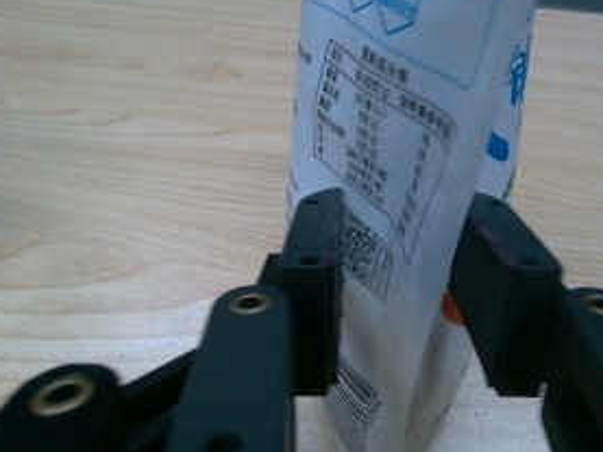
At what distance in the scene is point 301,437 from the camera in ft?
0.491

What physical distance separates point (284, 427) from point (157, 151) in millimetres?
231

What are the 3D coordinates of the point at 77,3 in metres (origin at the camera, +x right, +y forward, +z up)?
(-0.184, 0.411, 0.186)

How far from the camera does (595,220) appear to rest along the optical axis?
20.6 centimetres

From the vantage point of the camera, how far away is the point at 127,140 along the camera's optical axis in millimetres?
270

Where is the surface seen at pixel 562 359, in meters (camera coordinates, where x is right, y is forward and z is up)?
(0.039, 0.066, -0.020)

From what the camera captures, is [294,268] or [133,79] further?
[133,79]

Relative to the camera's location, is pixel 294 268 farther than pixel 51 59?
No

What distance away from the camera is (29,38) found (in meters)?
0.367

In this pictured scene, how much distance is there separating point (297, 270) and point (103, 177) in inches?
7.93

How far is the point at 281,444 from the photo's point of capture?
0.049m

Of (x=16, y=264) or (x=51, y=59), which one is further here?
(x=51, y=59)

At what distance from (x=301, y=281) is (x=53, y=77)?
1.028ft

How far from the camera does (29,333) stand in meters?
0.186

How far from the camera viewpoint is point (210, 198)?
232 mm

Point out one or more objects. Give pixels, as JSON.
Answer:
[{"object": "carton", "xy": [412, 116]}]

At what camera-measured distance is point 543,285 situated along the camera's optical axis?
0.069 meters

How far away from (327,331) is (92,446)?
36 mm
